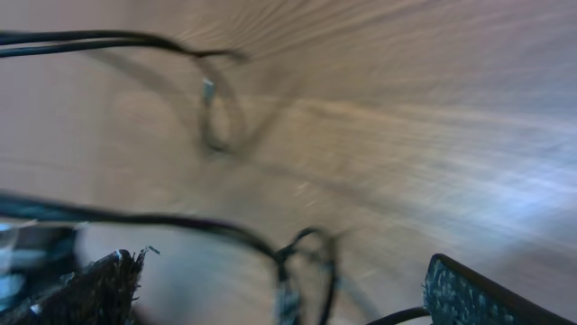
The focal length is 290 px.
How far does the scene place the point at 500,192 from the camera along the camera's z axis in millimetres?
177

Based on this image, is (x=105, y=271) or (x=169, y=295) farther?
(x=169, y=295)

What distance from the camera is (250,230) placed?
0.326 metres

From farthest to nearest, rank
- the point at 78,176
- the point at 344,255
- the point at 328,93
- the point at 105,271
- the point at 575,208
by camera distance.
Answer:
the point at 78,176 > the point at 328,93 > the point at 344,255 > the point at 575,208 > the point at 105,271

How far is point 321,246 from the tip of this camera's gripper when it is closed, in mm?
172

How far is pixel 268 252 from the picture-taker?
30.1 cm

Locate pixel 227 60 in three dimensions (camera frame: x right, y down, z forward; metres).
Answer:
(-0.083, -0.143, 0.416)

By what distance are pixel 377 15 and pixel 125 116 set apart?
2.050 ft

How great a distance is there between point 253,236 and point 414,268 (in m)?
0.171

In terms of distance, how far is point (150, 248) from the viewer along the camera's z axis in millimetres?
486

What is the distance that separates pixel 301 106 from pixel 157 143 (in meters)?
0.345

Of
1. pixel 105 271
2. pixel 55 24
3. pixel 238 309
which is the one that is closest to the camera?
pixel 105 271

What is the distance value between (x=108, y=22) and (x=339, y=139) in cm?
77.3

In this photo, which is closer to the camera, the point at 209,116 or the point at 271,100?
the point at 271,100

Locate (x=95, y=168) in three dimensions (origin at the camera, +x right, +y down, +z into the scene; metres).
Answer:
(-0.511, 0.019, 0.777)

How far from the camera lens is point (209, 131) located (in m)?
0.417

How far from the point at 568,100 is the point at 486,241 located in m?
0.092

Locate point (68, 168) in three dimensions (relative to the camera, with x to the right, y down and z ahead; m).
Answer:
(-0.552, 0.018, 0.738)

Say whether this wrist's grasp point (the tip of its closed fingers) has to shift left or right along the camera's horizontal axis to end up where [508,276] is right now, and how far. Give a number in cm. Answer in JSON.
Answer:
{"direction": "right", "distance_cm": 13.0}

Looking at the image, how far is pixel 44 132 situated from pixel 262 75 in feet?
2.128

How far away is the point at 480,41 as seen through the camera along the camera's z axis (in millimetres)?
199

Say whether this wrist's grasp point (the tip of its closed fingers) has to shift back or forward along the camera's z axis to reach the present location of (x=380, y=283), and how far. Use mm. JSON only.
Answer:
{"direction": "forward", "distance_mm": 123}

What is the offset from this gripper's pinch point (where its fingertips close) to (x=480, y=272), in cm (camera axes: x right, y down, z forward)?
(11.9, 3.3, 8.3)

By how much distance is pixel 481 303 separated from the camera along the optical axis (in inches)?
2.81

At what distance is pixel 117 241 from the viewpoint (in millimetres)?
589

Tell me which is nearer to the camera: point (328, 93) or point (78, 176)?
point (328, 93)

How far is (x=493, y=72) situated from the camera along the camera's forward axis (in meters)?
0.191
